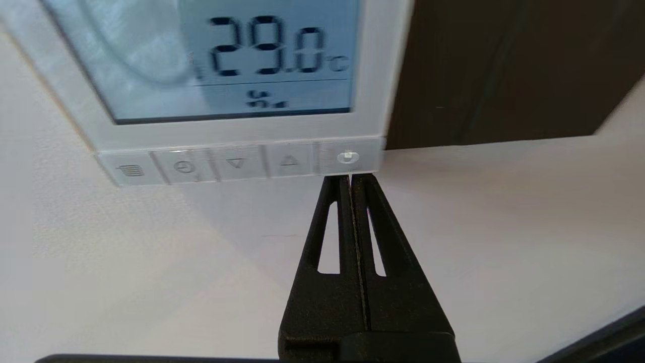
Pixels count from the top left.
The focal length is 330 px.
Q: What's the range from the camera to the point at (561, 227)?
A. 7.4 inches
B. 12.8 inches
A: A. 7.4 inches
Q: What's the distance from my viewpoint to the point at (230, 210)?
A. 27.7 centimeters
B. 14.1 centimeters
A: B. 14.1 centimeters
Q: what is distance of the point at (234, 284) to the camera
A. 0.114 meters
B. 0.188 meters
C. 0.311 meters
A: B. 0.188 meters
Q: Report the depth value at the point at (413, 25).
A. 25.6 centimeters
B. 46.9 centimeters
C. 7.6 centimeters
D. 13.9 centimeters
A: C. 7.6 centimeters
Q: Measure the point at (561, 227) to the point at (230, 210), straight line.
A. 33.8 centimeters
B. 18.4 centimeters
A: B. 18.4 centimeters
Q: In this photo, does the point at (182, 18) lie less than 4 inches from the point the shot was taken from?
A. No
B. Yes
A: B. Yes
